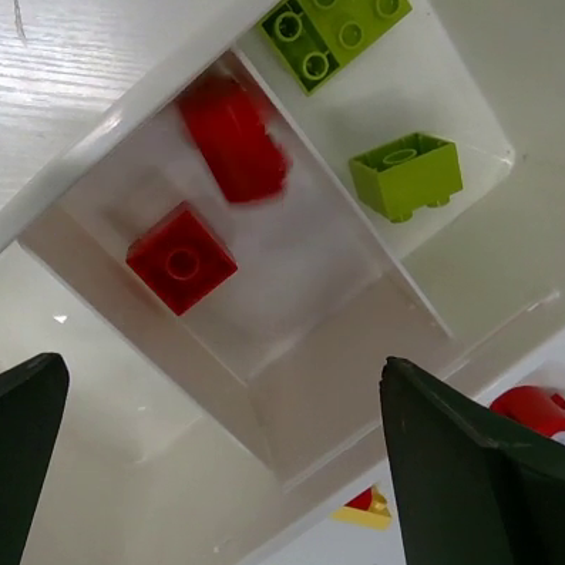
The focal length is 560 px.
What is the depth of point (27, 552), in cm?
20.9
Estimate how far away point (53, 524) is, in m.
0.228
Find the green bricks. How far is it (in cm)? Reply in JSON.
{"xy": [406, 175], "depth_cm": 20.8}
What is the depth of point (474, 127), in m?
0.239
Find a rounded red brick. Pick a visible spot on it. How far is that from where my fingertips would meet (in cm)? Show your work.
Where the fingertips would meet: at (213, 369), depth ≈ 14.9 cm
Rounded red brick: at (234, 133), depth ≈ 19.4 cm
Ahead = object depth − fingertip depth = 19.4 − 14.9 = 4.5 cm
Right of the fingertips ≈ 0.5 cm
Down from the fingertips ≈ -7.7 cm
Straight-line distance = √(ahead² + right² + down²) = √(4.5² + 0.5² + (-7.7)²) = 8.9 cm
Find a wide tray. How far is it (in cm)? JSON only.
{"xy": [37, 207], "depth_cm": 14.0}
